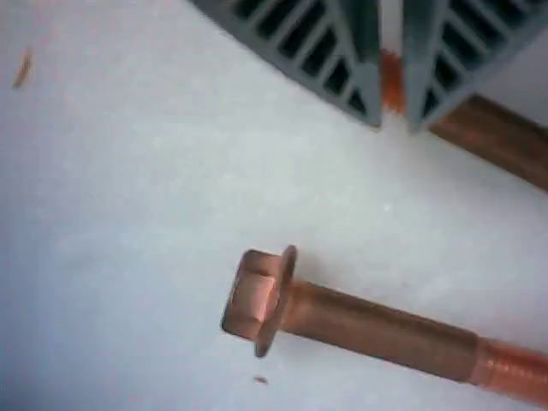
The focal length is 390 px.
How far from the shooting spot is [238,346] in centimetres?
15.7

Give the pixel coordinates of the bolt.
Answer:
(360, 321)
